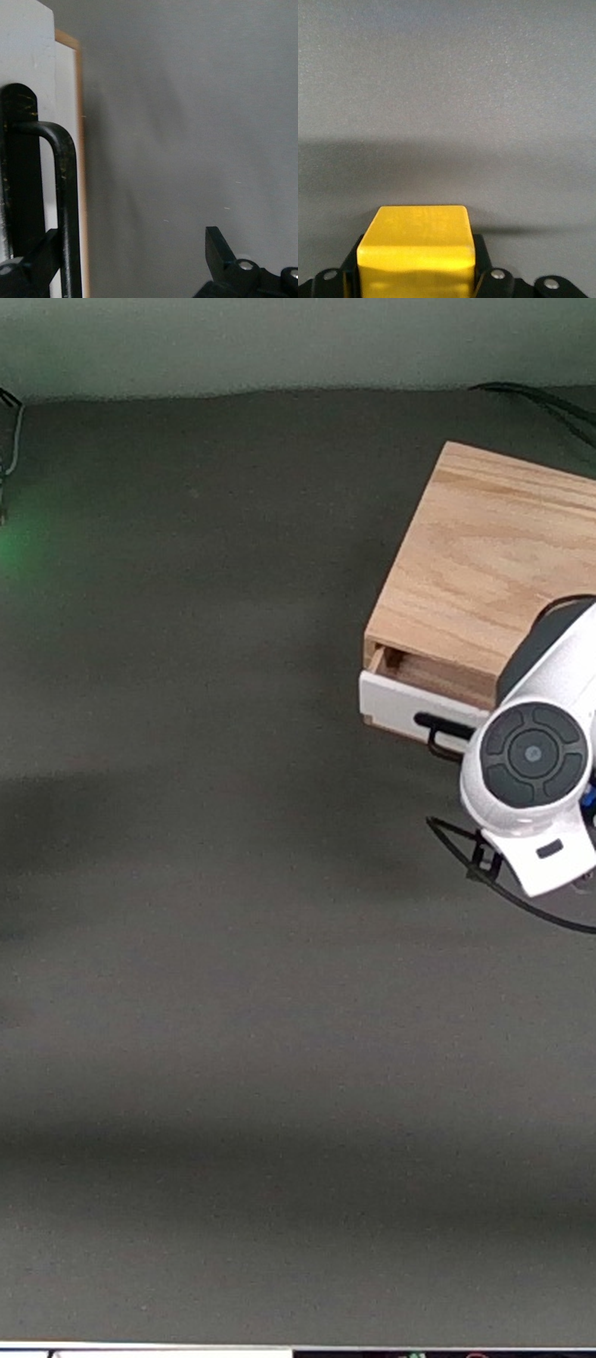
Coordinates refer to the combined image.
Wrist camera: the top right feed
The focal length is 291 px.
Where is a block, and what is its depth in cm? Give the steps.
Pixel: (416, 258)
Edges: (358, 267), (474, 267)
Size in pixels = 474 - 358 = 116 px
True size ~ 4.6 cm
Distance from the camera = focal length * true size / size in pixels = 291 * 4.6 / 116 = 11.5 cm
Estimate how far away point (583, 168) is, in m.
0.159
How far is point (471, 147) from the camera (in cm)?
15.7
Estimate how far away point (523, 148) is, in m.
0.157
